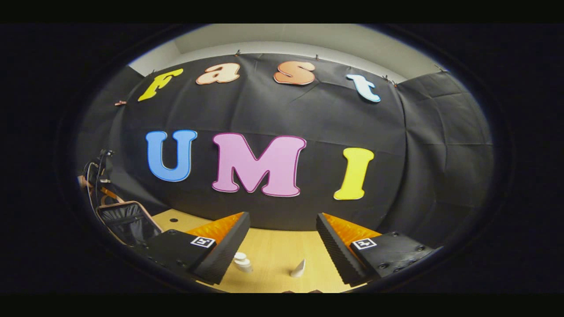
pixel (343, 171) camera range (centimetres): 55.2
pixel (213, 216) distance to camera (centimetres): 58.7
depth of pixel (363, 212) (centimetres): 61.2
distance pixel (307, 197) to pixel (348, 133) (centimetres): 37.3
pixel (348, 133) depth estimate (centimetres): 52.1
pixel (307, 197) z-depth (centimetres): 57.1
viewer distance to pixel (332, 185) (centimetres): 56.3
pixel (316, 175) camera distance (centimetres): 54.9
